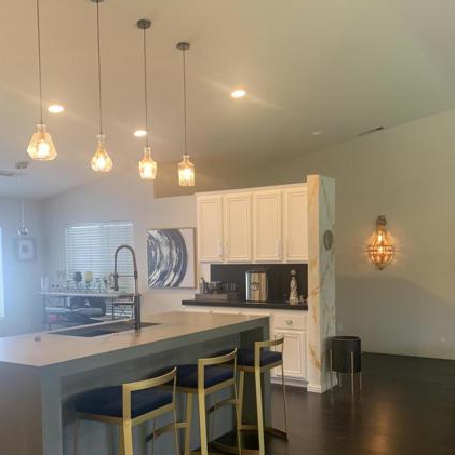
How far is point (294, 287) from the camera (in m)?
5.550
